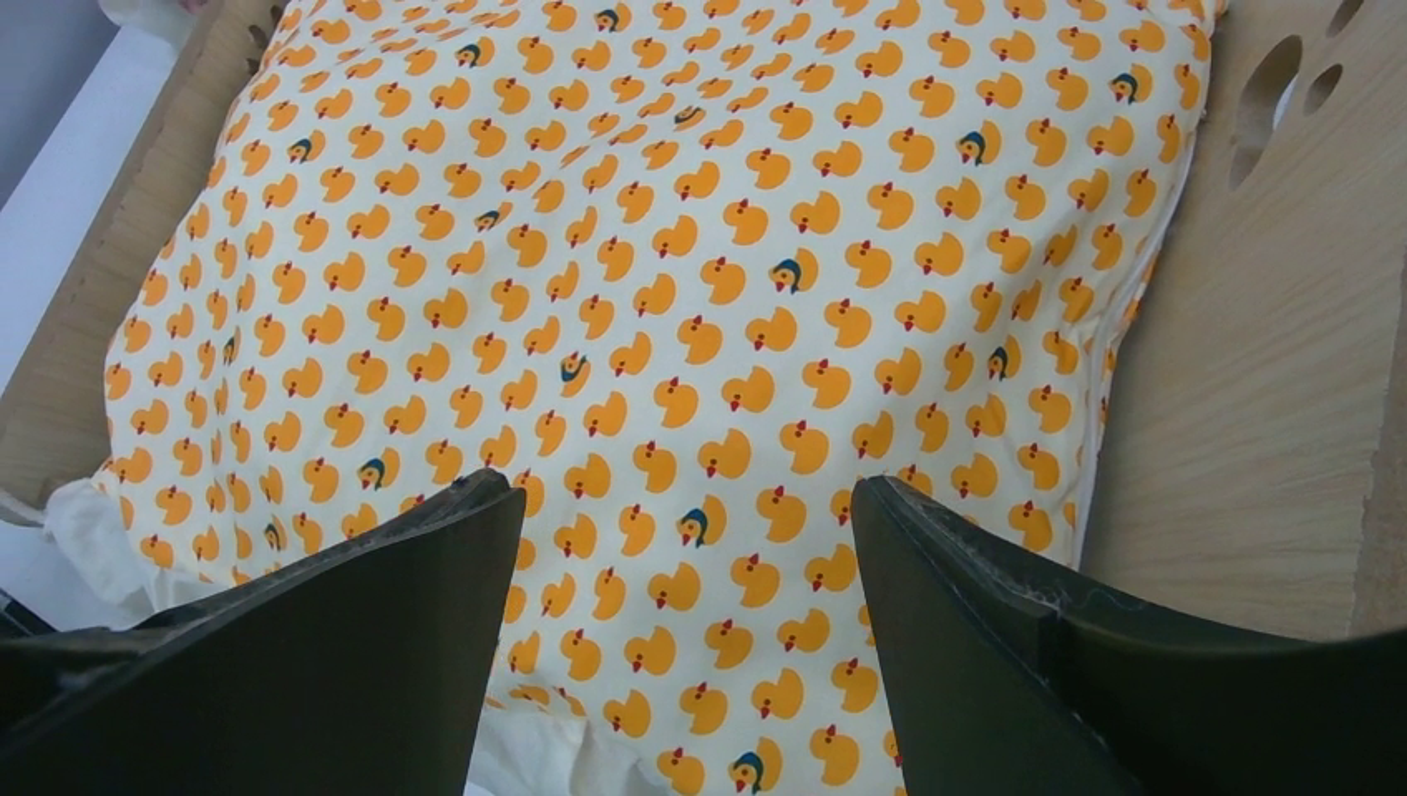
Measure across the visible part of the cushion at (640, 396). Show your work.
Actual size ≈ 41.0 cm
Endpoints: (108, 396), (1104, 396)
Size in pixels = 1104 − 108 = 996 px
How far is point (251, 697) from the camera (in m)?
0.062
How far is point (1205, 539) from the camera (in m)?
0.179
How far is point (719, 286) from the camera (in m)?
0.240
